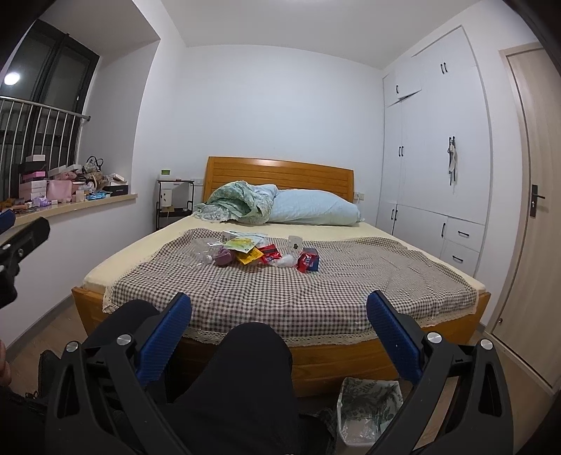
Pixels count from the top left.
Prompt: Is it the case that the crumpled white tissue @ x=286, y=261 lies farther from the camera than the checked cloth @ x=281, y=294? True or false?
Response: true

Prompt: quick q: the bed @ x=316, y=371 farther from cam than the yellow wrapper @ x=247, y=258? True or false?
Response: false

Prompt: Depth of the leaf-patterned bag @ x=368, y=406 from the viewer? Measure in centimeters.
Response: Roughly 54.2 cm from the viewpoint.

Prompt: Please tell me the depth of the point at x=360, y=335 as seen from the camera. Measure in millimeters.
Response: 533 mm or so.

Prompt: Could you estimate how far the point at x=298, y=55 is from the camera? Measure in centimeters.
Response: 215.9 cm.

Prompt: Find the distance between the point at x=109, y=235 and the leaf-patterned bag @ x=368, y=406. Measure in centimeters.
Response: Roughly 195.9 cm in a straight line.

